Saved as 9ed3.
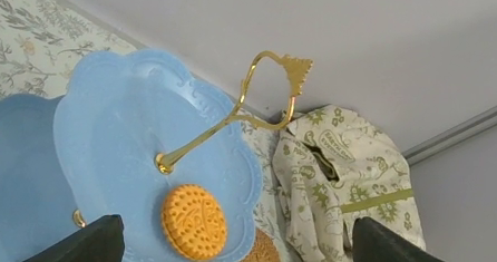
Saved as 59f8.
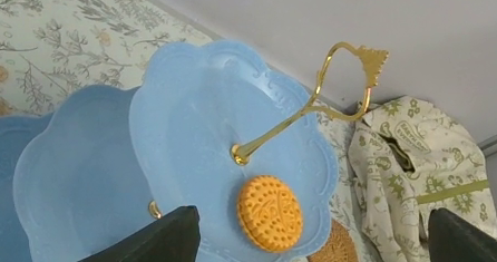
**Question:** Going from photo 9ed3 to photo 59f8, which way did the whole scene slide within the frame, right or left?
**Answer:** Right.

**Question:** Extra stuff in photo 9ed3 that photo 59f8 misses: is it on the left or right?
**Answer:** Right.

